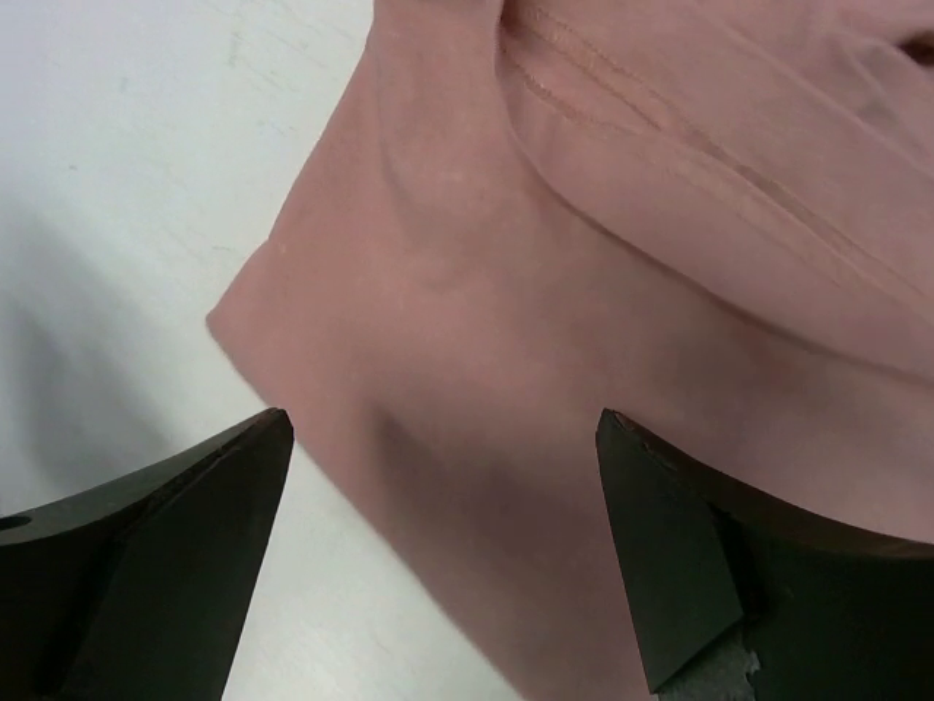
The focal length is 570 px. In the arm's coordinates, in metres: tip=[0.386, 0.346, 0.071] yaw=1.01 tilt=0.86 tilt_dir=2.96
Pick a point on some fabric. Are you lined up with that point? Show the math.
Fabric: at (562, 211)
Going straight down, the gripper lands at: (506, 393)
Gap right in the image ≈ 0.019 m
Gap up in the image ≈ 0.059 m
Image right, in the arm's axes = (cos(yaw), sin(yaw)) = (cos(1.01), sin(1.01)) = (0.532, 0.847)
Image up, in the arm's axes = (-sin(yaw), cos(yaw)) = (-0.847, 0.532)
Move = gap right × image right + gap up × image up = 0.019 × (0.532, 0.847) + 0.059 × (-0.847, 0.532) = (-0.040, 0.047) m
Goal = tip + move = (0.386, 0.346) + (-0.040, 0.047) = (0.346, 0.393) m
Distance to move = √((-0.040)² + 0.047²) = 0.062 m
Lined up (within 0.02 m)? 0.062 ≥ 0.02, so no
